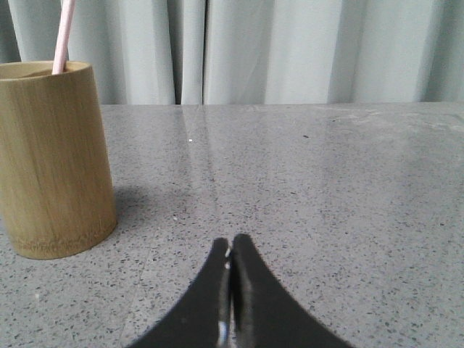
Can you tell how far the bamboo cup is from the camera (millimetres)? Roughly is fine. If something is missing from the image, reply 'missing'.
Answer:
229 millimetres
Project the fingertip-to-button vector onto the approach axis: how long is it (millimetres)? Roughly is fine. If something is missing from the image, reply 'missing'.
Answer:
missing
